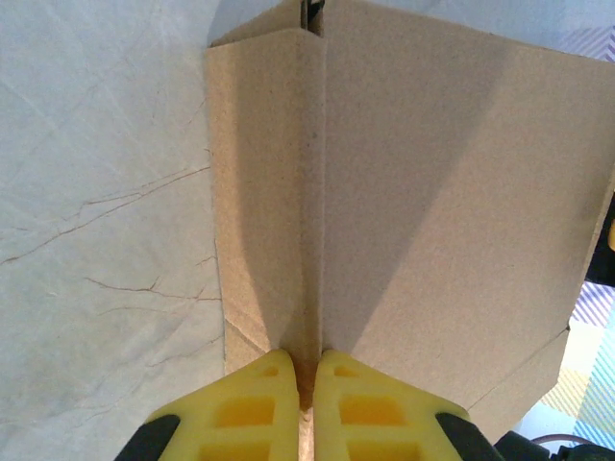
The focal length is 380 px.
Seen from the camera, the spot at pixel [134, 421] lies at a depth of 10.1 centimetres.
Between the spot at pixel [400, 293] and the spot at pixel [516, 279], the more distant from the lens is the spot at pixel [516, 279].
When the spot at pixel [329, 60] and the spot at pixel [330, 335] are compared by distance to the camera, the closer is the spot at pixel [329, 60].
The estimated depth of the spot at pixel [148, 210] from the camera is 9.1 centimetres.
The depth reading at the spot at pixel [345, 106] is 7.7 centimetres.
